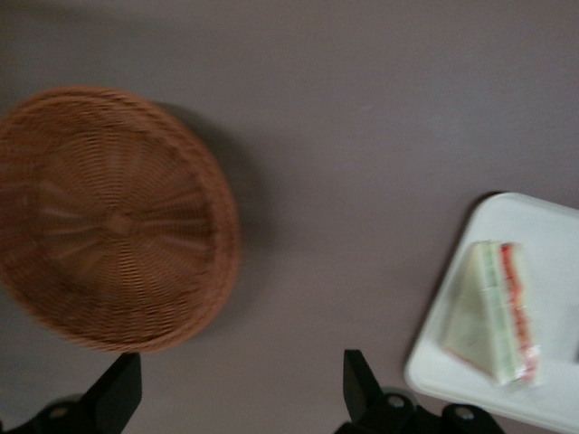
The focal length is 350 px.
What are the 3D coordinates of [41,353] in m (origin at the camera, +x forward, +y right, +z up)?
(0.481, -0.346, -0.183)

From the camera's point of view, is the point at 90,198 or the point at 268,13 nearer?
the point at 268,13

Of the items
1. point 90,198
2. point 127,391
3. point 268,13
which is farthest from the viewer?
point 90,198

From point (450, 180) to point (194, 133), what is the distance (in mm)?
288

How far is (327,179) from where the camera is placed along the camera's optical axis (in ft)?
1.288

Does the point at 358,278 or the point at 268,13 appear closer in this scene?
the point at 268,13

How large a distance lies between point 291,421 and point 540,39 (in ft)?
1.748

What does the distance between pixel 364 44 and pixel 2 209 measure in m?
0.432

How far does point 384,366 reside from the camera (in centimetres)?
44.6

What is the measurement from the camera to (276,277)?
0.427m

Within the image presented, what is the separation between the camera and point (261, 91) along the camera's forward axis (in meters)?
0.375

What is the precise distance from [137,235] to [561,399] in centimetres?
55.8

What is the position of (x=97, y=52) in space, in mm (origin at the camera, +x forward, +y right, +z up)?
(377, -211, 183)

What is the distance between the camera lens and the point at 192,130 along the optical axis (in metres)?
0.389

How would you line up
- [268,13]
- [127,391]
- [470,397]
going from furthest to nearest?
[470,397], [268,13], [127,391]

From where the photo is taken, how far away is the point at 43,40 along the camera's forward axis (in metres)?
0.378

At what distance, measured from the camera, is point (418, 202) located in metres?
0.392

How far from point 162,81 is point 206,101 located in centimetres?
5.2

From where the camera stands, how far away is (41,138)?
375 millimetres

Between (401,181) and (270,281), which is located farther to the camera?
(270,281)

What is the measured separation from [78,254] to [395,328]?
1.317 feet

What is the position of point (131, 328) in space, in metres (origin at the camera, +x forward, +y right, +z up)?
(0.419, -0.192, -0.129)

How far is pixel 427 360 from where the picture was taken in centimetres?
43.4
